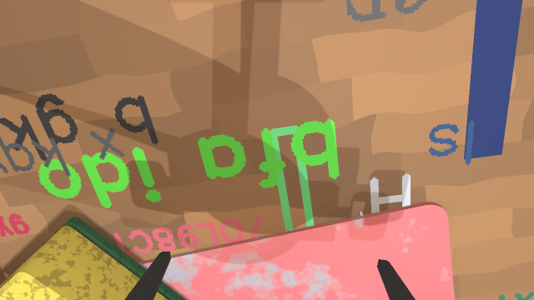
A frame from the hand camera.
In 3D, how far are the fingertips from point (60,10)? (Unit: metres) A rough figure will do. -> 0.13 m
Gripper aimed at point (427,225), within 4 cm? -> no
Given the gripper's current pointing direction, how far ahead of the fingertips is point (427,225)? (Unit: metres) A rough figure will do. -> 0.02 m
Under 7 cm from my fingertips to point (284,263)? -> yes
